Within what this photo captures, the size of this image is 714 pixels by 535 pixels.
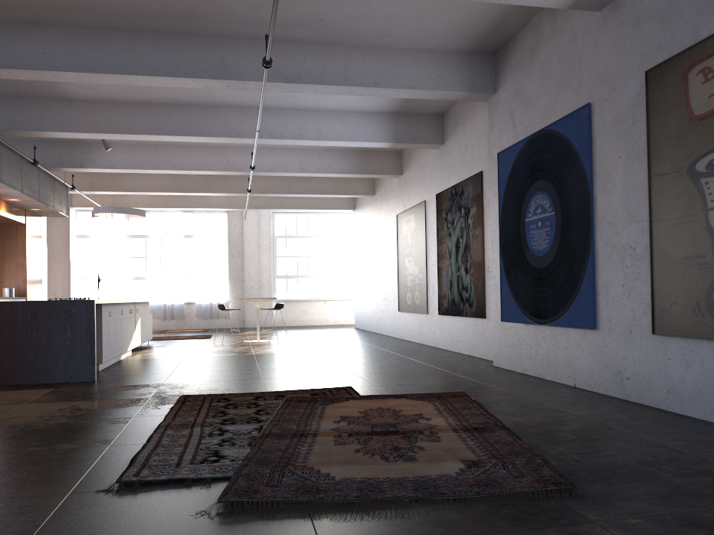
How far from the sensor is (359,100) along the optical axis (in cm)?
1059

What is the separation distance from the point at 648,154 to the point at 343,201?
14.9m

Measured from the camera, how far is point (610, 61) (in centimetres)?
592

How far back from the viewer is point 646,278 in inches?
212

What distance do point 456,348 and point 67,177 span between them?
33.5 ft

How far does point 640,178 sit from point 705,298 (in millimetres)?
1244

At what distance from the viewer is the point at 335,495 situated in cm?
310

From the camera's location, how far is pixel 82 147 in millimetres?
13231

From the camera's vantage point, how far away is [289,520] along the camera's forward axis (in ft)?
9.35

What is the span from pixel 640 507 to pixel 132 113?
9.64 metres

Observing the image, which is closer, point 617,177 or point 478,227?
point 617,177

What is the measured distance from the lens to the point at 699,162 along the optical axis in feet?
15.5

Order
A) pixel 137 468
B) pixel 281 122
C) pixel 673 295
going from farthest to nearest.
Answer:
pixel 281 122 → pixel 673 295 → pixel 137 468

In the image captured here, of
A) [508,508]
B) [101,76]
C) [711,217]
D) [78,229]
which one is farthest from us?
[78,229]

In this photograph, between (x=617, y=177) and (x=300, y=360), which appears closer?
(x=617, y=177)

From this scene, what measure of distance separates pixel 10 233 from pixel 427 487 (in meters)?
12.3

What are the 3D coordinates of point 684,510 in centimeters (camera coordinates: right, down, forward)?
(138, 103, 278)

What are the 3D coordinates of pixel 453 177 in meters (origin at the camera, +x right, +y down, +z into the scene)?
(1.57, -1.45, 10.93)

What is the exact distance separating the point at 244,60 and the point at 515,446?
5819mm

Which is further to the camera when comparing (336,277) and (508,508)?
(336,277)

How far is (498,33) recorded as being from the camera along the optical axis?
25.9ft

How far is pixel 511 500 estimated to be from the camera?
301 centimetres

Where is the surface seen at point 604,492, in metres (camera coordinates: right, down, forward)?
(1.15, 1.05, 3.07)
